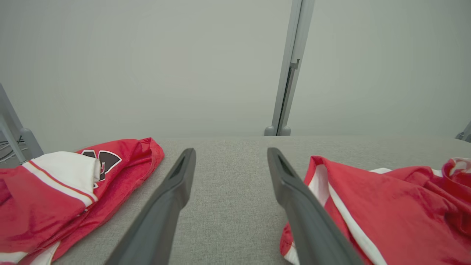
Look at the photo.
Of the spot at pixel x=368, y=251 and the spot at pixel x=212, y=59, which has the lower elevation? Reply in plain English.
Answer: The spot at pixel x=368, y=251 is lower.
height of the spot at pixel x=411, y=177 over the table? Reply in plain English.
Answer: Its height is 1.2 inches.
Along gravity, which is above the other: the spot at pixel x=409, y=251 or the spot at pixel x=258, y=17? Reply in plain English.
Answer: The spot at pixel x=258, y=17 is higher.
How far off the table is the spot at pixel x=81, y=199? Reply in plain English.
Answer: It's 1.0 inches up.
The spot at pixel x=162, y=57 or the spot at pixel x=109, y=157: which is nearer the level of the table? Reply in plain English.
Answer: It's the spot at pixel x=109, y=157.
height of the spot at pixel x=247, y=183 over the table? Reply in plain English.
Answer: Its height is 0.0 inches.
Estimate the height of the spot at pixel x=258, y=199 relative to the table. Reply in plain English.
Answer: It's 0.0 inches up.
